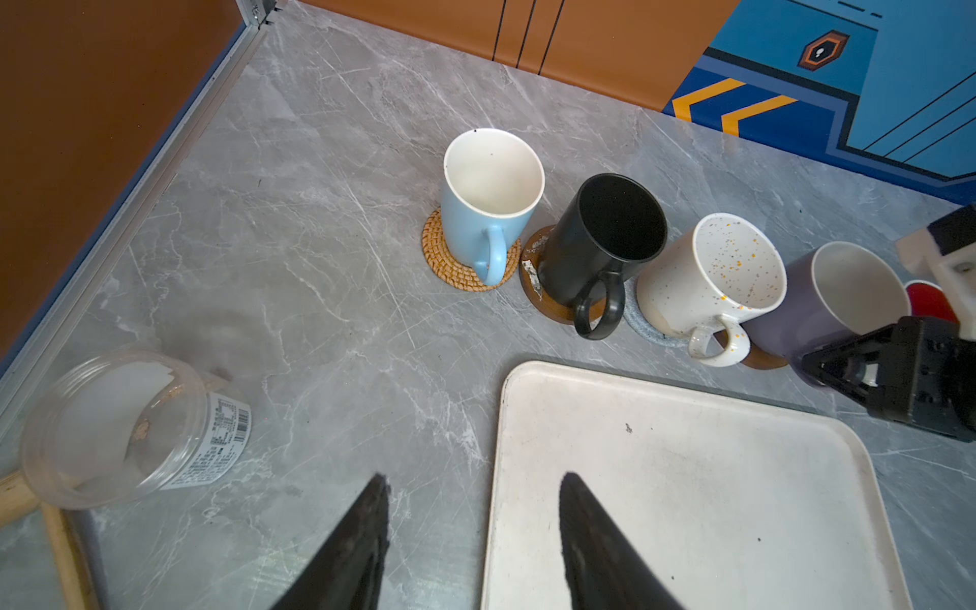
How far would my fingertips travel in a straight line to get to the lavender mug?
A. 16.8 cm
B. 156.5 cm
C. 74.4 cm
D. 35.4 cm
D. 35.4 cm
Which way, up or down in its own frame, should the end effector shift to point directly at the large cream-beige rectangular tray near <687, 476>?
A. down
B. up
A. down
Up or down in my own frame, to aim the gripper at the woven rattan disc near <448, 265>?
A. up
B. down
B. down
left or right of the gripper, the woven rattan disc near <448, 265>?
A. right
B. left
B. left
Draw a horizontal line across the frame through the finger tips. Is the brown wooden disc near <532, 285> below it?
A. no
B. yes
A. no
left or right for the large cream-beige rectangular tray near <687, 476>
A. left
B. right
B. right
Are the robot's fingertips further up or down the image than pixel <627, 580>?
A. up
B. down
A. up
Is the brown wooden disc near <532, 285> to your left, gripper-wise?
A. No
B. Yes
A. No
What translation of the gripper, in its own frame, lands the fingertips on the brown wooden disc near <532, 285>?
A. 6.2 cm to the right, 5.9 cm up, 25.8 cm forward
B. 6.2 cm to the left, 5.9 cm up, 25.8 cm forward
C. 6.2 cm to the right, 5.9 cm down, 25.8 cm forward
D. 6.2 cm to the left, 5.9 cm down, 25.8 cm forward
C. 6.2 cm to the right, 5.9 cm down, 25.8 cm forward
